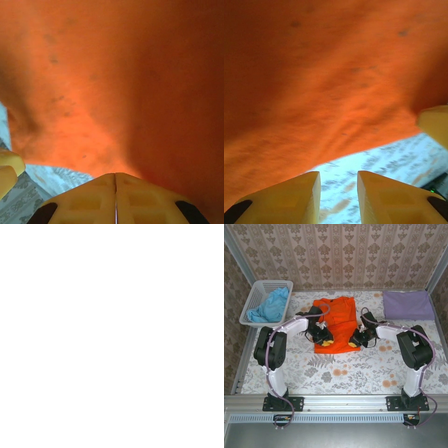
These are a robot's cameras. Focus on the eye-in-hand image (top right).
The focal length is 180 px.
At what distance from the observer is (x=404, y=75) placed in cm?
15.0

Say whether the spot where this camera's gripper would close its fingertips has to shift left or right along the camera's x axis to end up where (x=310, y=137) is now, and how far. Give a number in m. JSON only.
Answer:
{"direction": "left", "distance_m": 0.020}

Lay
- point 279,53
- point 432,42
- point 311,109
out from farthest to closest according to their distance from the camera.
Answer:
point 432,42 → point 311,109 → point 279,53

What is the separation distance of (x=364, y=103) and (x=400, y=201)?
0.270ft

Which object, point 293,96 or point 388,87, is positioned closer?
point 293,96

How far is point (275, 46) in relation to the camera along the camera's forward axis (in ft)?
0.288

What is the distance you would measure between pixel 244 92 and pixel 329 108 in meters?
0.054

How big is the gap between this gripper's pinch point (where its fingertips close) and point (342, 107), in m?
0.053

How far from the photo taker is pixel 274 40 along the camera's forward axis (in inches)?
3.39

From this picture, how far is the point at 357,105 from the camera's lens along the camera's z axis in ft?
0.453

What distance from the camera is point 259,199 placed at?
64 millimetres

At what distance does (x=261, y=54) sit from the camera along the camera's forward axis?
0.283ft

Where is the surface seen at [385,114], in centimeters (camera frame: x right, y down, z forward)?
(4.5, 0.2, 16.6)

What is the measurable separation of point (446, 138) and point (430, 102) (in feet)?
0.197

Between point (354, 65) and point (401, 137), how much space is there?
11.9 cm

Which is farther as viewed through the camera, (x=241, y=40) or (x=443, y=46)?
(x=443, y=46)

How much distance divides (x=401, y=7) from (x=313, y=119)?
0.091 m

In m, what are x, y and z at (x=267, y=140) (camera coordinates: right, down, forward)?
(-0.042, 0.018, 0.112)

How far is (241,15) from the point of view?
75 mm

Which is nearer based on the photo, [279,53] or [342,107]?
[279,53]

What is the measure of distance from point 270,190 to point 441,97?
0.189 metres

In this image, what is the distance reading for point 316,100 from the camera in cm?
11.6

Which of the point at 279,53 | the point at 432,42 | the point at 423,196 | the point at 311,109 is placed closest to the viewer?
the point at 423,196

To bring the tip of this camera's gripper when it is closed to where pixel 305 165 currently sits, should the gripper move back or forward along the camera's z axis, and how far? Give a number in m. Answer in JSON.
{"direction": "forward", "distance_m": 0.048}

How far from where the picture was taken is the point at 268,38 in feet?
0.278

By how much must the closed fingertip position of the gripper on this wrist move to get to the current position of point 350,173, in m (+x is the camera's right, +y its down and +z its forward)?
(0.014, 0.035, 0.112)

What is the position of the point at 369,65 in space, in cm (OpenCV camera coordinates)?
(2.3, -3.2, 12.5)
